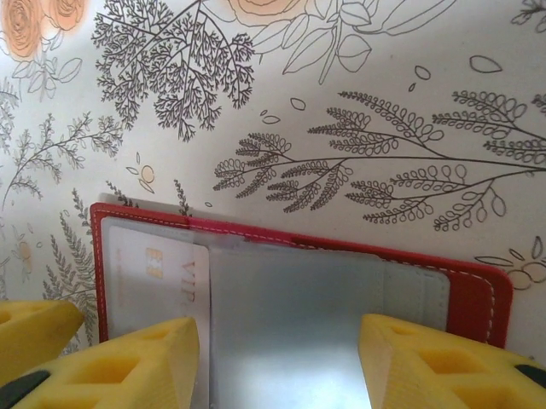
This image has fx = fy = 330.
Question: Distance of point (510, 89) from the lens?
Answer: Roughly 7.4 cm

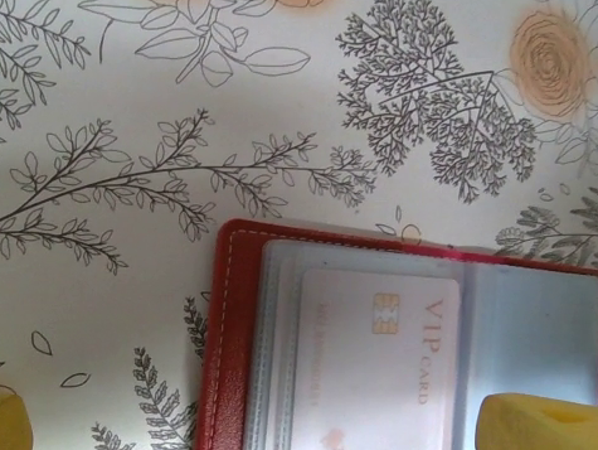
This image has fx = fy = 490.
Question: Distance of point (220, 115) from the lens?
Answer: Roughly 13.5 cm

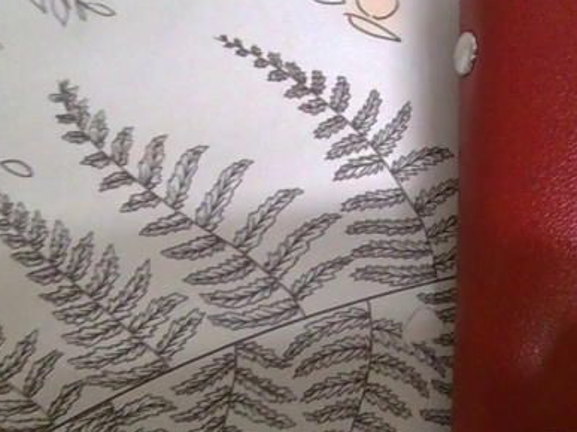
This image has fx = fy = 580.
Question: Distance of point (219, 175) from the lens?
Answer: Roughly 10.0 cm

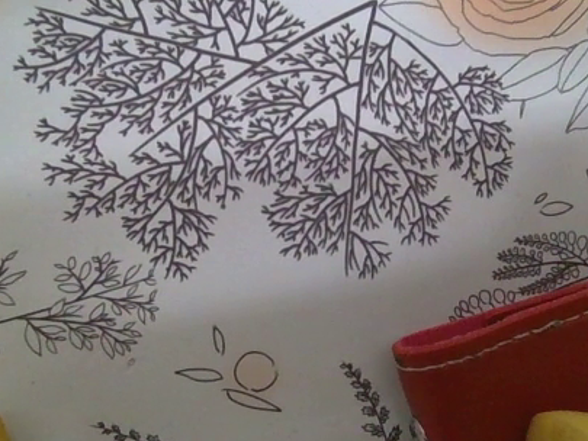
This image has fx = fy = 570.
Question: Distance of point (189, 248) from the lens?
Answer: Roughly 9.7 cm

